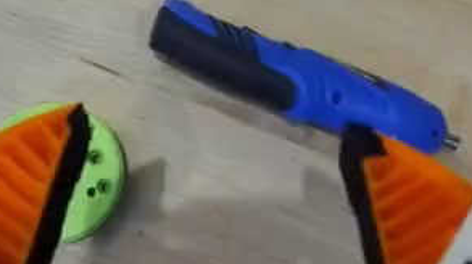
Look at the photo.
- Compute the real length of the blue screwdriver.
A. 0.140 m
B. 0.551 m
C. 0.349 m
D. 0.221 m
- D. 0.221 m
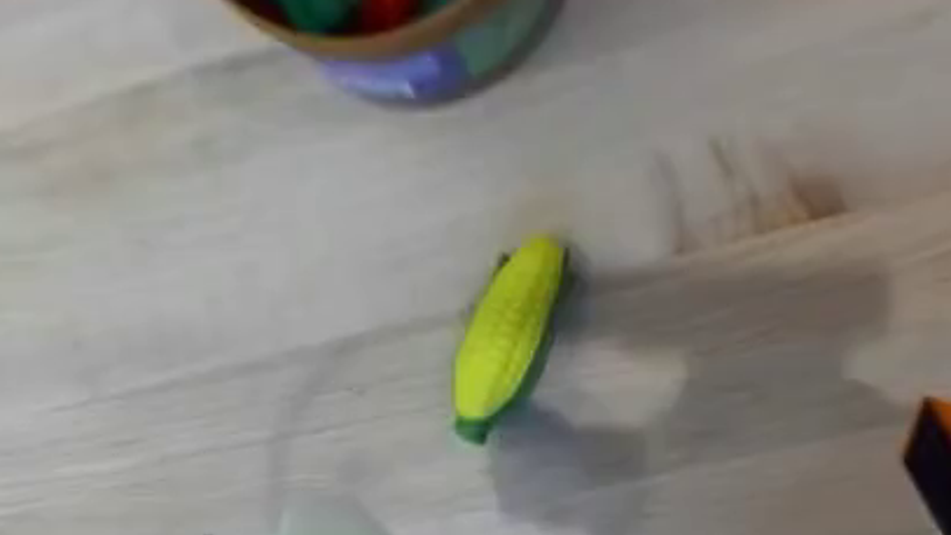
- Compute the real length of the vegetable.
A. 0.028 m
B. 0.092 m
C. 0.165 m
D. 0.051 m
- B. 0.092 m
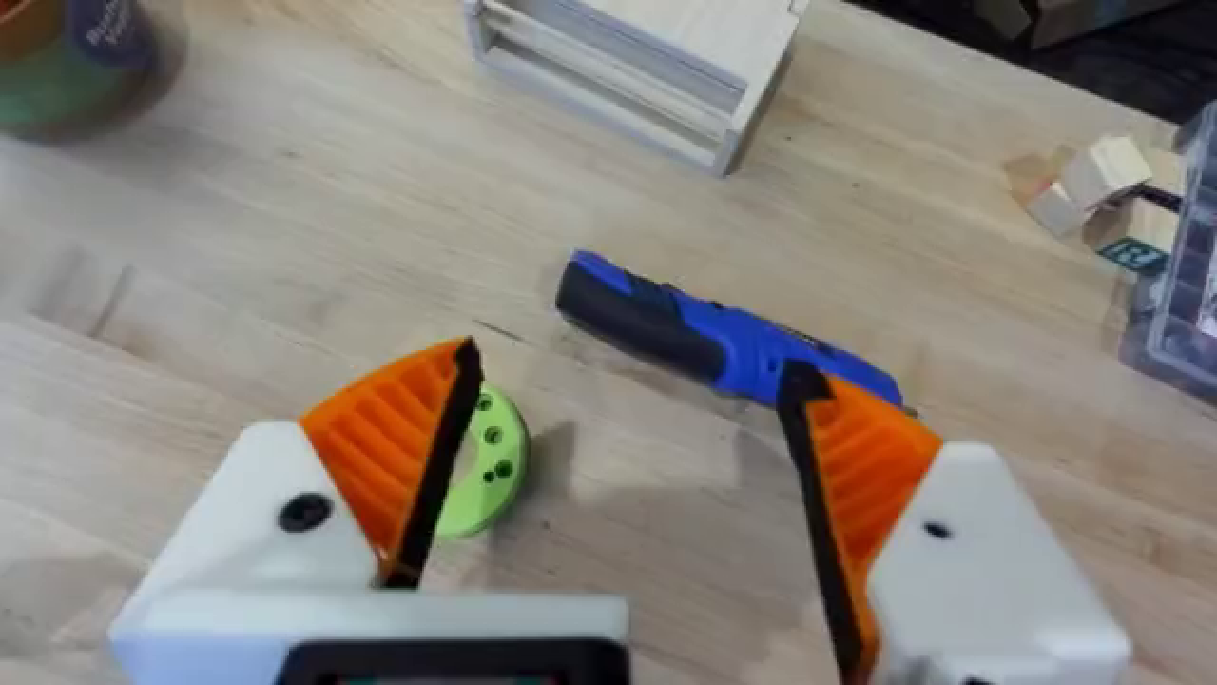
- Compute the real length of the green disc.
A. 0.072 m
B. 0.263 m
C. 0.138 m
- A. 0.072 m
